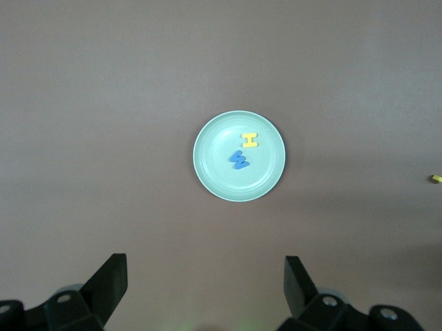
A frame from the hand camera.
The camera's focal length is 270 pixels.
How much space is there between your fingertips and the mint green plate located at (214, 176) in cm?
approximately 44.7cm
